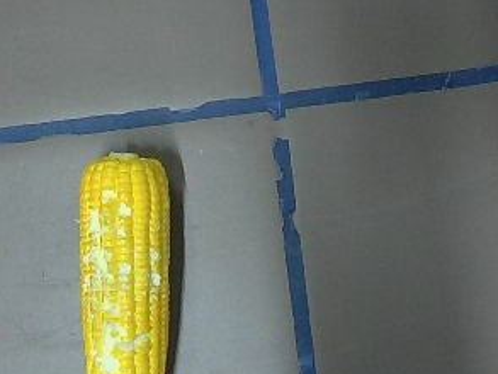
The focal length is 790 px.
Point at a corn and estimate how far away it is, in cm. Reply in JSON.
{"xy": [124, 186], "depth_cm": 42.7}
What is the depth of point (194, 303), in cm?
47.3
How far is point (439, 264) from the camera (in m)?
0.467
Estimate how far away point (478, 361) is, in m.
0.466
